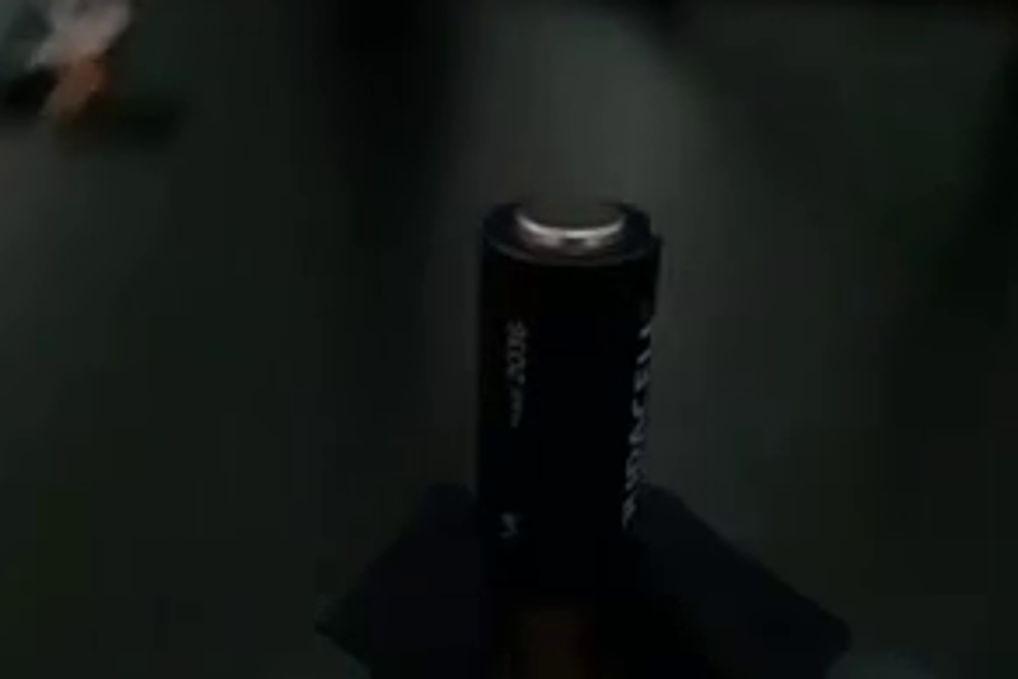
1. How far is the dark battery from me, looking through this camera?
83 millimetres
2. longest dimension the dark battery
33 millimetres
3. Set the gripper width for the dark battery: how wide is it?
13 millimetres
